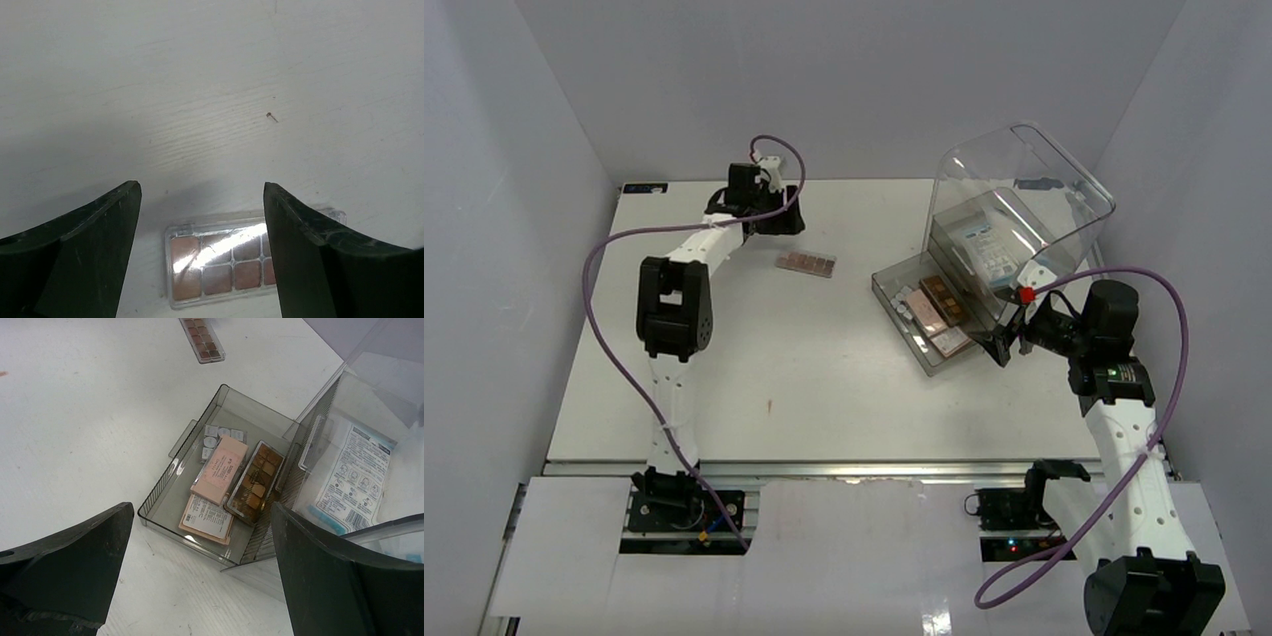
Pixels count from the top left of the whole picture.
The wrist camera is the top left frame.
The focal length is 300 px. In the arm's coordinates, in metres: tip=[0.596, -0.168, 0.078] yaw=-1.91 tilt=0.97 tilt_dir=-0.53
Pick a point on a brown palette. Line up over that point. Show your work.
Brown palette: at (217, 266)
Spot straight below the gripper: (183, 185)
Offset right in the picture ≈ 0.023 m
Offset up in the picture ≈ -0.054 m
Picture right, in the arm's axes = (cos(yaw), sin(yaw)) = (cos(-1.91), sin(-1.91)) = (-0.333, -0.943)
Picture up, in the arm's axes = (-sin(yaw), cos(yaw)) = (0.943, -0.333)
Move = offset right × picture right + offset up × picture up = 0.023 × (-0.333, -0.943) + (-0.054) × (0.943, -0.333) = (-0.059, -0.004) m
Goal = tip + move = (0.596, -0.168) + (-0.059, -0.004) = (0.537, -0.172) m
Length of the move = √((-0.059)² + (-0.004)²) = 0.059 m
Lined up before the move (within 0.02 m)? 0.059 ≥ 0.02, so no
